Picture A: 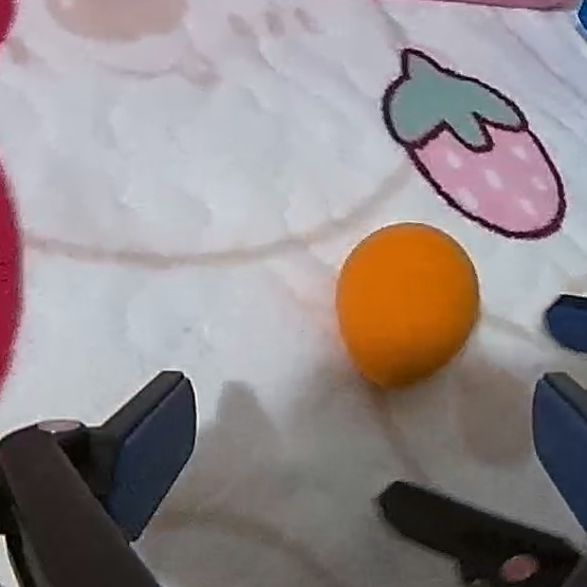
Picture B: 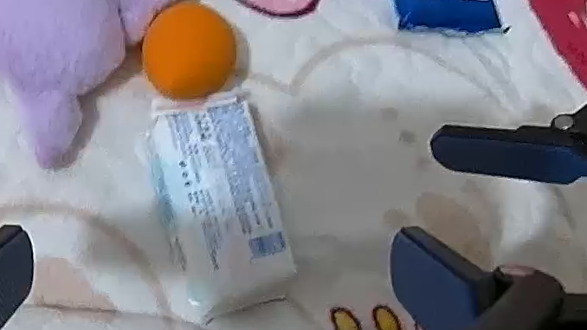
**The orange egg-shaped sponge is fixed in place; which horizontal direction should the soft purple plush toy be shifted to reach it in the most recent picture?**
Right

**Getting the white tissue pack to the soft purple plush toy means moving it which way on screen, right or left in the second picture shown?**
Left

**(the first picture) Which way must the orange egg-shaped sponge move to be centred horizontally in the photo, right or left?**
Left

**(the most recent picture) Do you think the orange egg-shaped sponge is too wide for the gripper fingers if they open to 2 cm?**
Yes

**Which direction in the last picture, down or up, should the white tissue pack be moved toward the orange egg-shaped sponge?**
Up

